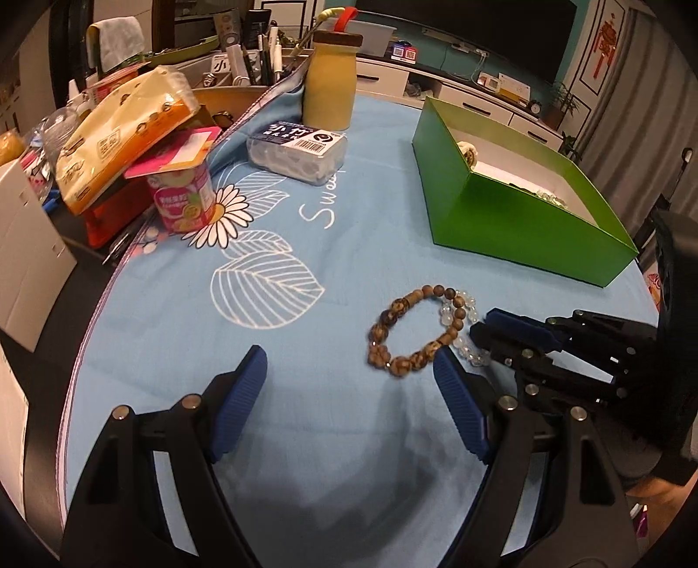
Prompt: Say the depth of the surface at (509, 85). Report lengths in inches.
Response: Approximately 55.0 in.

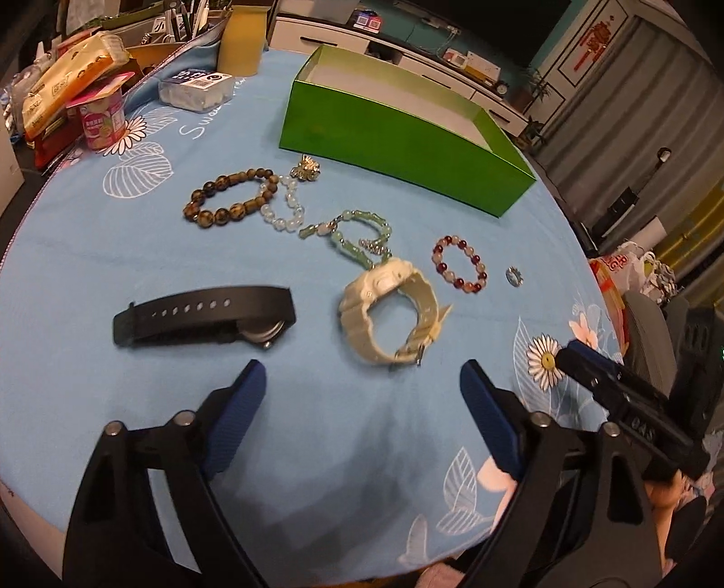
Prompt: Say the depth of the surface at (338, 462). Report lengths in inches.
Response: Approximately 5.1 in.

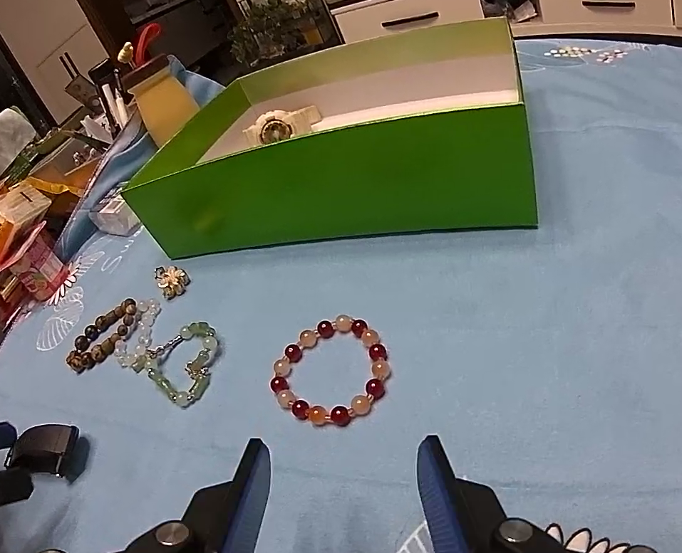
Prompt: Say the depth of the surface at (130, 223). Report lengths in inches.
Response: Approximately 16.4 in.

